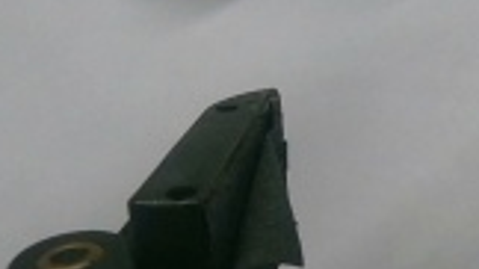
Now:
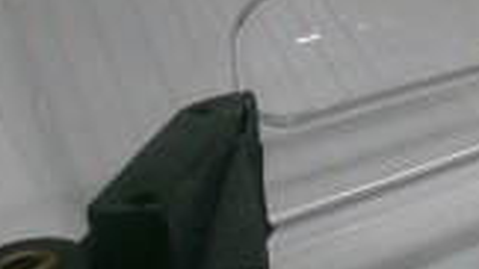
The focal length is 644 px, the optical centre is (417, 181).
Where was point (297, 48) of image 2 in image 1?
out of view
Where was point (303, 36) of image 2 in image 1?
out of view
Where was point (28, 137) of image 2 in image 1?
out of view
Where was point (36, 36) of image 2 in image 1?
out of view
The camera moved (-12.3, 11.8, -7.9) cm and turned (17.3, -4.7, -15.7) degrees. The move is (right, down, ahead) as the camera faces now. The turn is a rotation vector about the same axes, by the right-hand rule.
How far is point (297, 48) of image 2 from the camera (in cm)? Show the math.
Same point in image 1: out of view, so can't triangulate
Depth ≈ 18.2 cm
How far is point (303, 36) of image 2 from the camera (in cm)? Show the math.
Same point in image 1: out of view, so can't triangulate
Depth ≈ 18.5 cm
